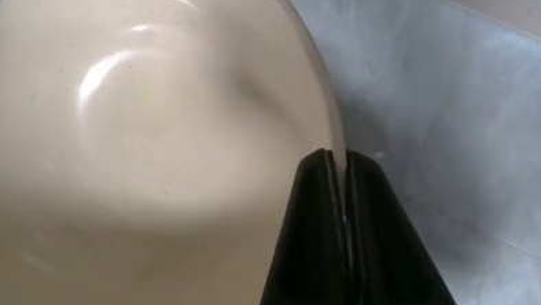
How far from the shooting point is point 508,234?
0.60 m

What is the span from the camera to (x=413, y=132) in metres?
0.63

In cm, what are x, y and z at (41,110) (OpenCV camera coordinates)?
(-8.4, -1.5, 17.5)

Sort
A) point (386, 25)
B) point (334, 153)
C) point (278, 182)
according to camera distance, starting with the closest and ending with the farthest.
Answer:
point (334, 153), point (278, 182), point (386, 25)

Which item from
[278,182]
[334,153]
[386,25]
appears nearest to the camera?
[334,153]

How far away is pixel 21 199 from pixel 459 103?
0.56m

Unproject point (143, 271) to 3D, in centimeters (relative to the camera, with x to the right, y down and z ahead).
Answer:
(-4.8, 4.5, 17.4)

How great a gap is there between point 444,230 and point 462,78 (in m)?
0.22

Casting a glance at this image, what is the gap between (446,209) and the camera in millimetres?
630

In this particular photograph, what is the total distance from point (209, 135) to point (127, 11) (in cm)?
5.0

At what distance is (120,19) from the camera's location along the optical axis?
162 millimetres

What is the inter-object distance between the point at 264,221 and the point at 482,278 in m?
0.57

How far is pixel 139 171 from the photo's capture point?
0.18 metres

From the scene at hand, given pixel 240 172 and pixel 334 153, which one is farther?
pixel 240 172

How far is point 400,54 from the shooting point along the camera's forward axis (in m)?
0.62

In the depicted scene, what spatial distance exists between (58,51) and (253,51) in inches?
2.90

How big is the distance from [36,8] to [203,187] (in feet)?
0.27

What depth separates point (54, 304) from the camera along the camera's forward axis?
0.531 feet

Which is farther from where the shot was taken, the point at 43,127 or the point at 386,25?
the point at 386,25

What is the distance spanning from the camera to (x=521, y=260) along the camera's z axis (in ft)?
1.96

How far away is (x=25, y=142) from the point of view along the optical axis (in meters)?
0.17

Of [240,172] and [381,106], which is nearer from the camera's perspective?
[240,172]

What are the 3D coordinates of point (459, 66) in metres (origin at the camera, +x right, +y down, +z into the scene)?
(0.258, -0.117, 0.600)
